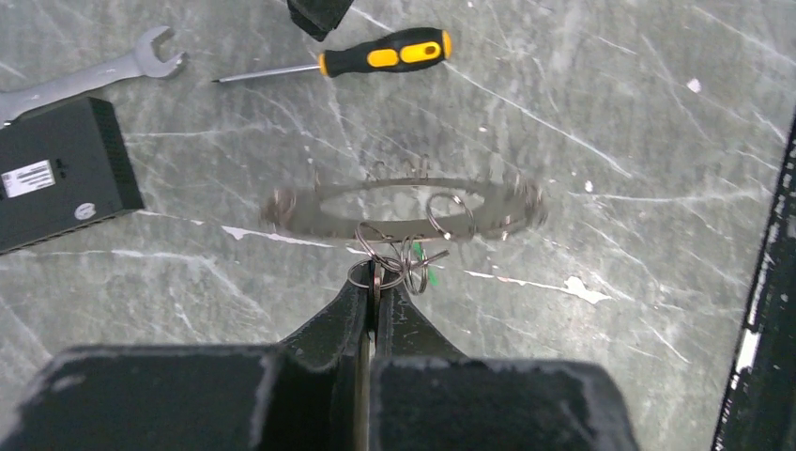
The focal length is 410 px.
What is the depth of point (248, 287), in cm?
35.8
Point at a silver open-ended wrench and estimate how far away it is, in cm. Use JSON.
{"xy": [139, 63], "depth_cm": 34.8}
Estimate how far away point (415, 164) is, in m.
0.33
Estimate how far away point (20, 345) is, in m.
0.39
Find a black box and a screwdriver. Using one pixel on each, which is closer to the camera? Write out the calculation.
Black box: at (68, 178), depth ~ 34.4 cm
Screwdriver: at (413, 49), depth ~ 30.0 cm
Compare the depths: 30.0 < 34.4
Answer: screwdriver
